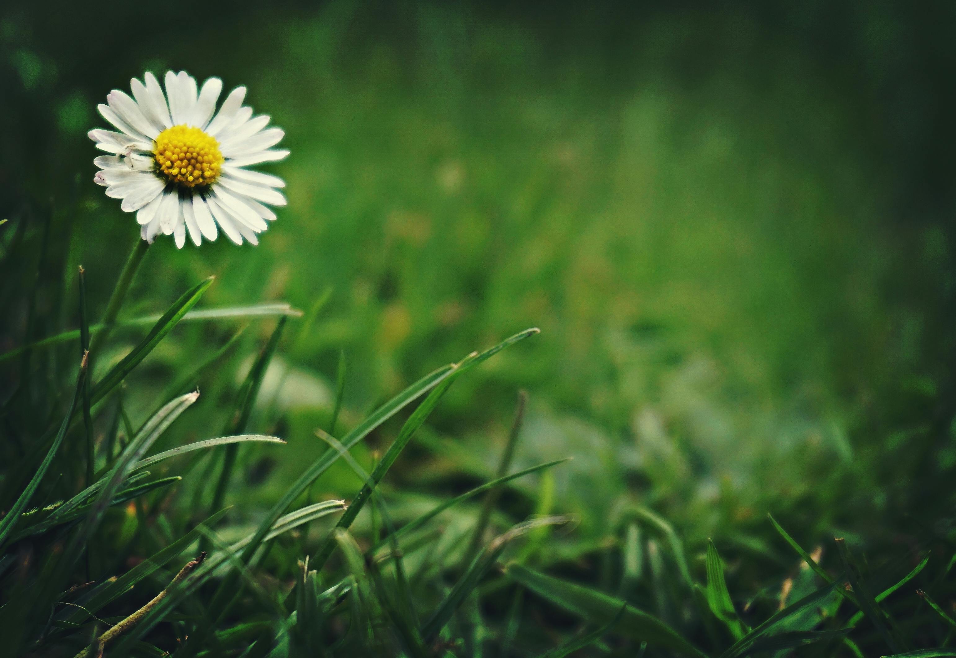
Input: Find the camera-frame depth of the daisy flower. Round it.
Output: About 0.08 metres.
